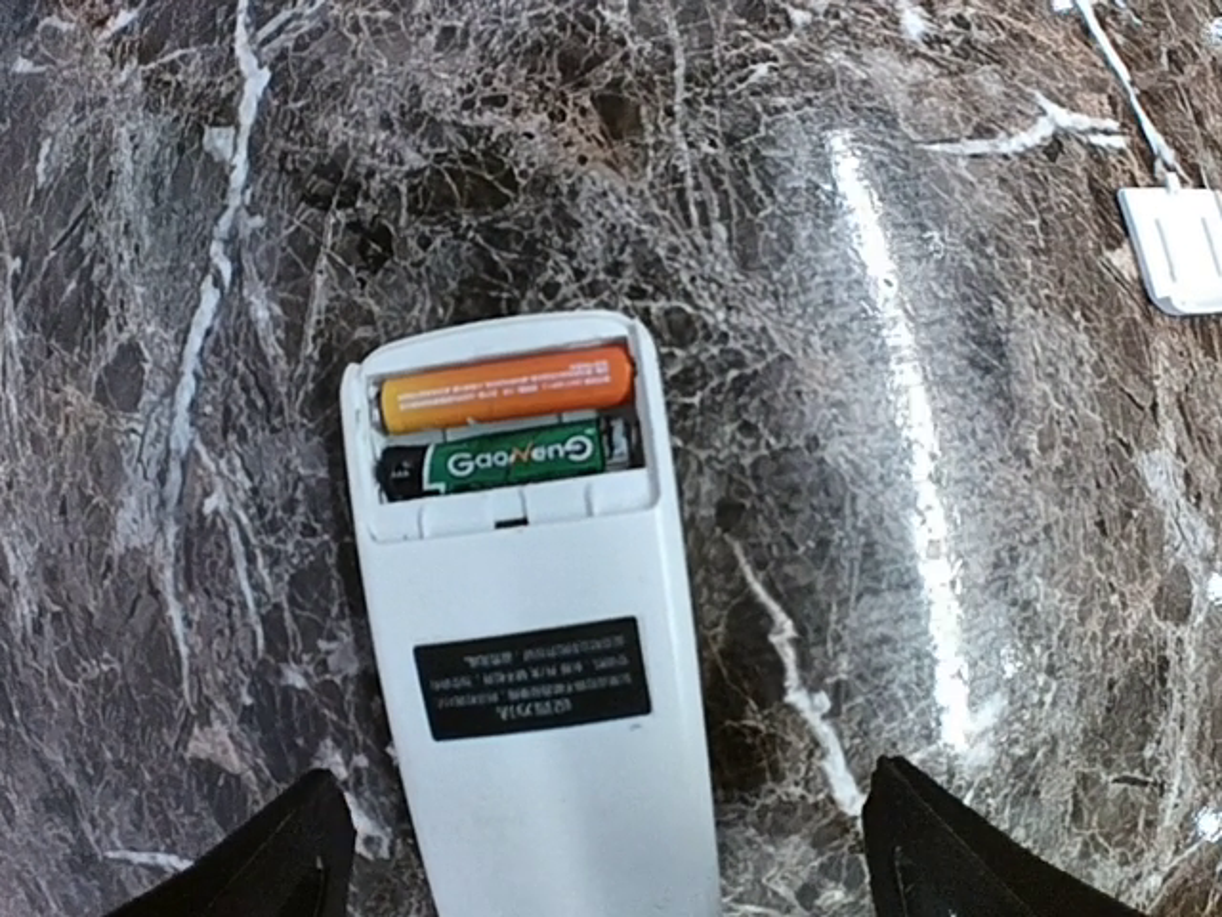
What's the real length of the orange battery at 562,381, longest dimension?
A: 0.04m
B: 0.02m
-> A
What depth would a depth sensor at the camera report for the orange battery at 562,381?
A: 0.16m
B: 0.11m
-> B
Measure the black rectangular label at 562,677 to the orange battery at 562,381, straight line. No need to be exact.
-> 0.05m
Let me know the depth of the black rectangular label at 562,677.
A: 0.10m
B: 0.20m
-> A
